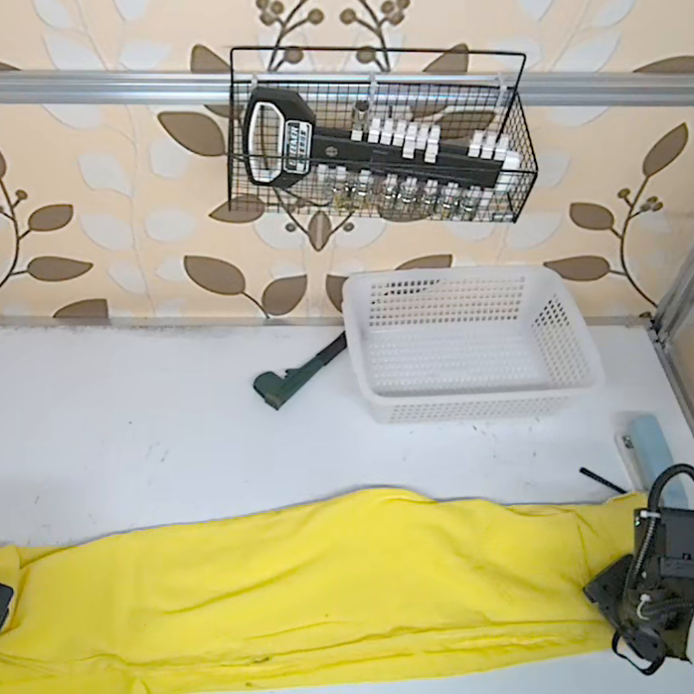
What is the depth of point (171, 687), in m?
0.847
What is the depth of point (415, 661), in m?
0.866
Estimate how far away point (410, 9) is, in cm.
87.6
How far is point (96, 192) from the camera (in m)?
1.075
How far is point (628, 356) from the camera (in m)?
1.215
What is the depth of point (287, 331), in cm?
123.4
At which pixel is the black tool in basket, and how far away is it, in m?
(285, 143), 0.866 m
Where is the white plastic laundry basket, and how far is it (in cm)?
(465, 343), 120.7 cm
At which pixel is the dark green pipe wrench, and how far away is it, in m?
(274, 388), 1.128 m
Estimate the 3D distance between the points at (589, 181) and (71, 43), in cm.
73.2
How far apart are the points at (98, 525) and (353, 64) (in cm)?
68.8
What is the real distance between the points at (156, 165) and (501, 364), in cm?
61.4
